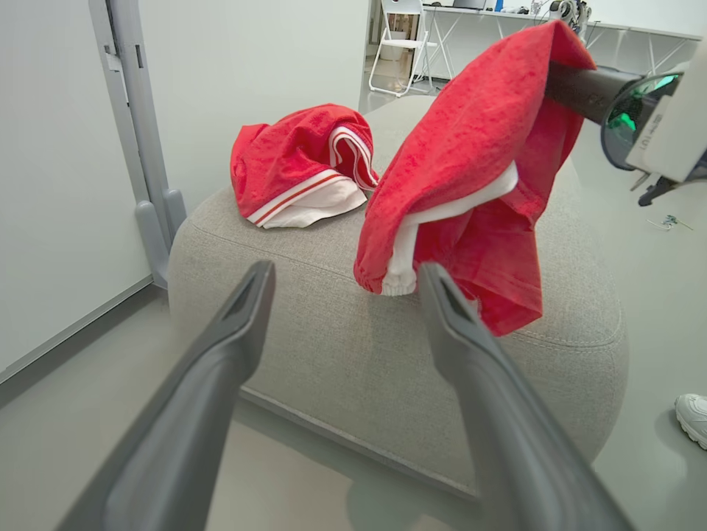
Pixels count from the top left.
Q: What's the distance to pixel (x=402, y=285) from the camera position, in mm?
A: Around 217 millimetres.
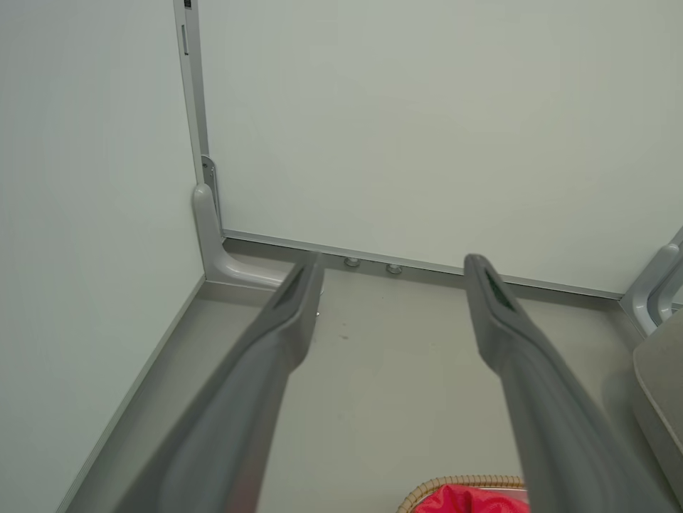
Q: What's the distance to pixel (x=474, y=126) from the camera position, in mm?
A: Around 556 millimetres.
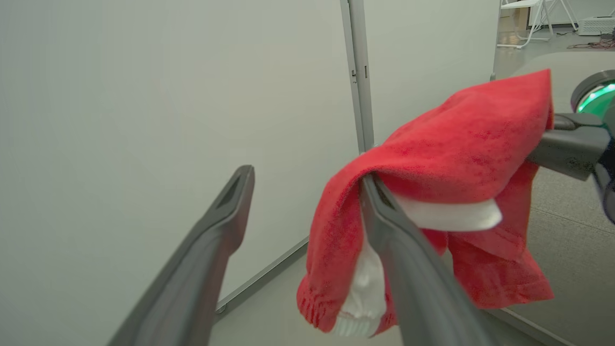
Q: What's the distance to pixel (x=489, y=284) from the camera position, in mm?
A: Around 178 millimetres.
